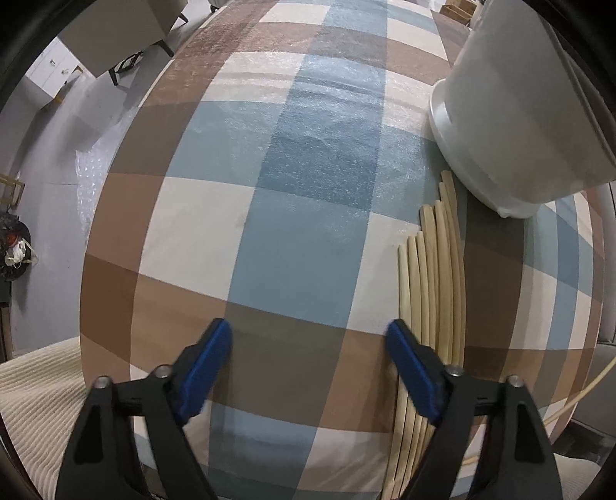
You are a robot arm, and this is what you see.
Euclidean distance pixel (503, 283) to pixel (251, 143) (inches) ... 8
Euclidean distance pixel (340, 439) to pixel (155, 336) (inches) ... 5
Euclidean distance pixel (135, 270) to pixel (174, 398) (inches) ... 4
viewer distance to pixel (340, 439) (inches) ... 5
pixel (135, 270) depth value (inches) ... 5
